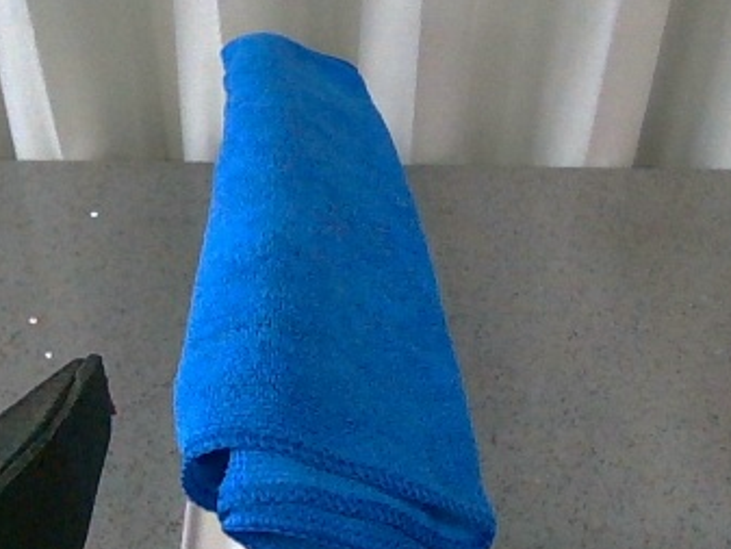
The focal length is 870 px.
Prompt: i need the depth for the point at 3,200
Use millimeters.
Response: 669 mm.

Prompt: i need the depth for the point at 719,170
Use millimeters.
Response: 752 mm.

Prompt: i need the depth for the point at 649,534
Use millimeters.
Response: 431 mm.

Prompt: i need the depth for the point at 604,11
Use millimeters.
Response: 650 mm.

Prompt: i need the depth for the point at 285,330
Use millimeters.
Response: 320 mm.

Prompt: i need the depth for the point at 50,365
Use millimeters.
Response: 517 mm.

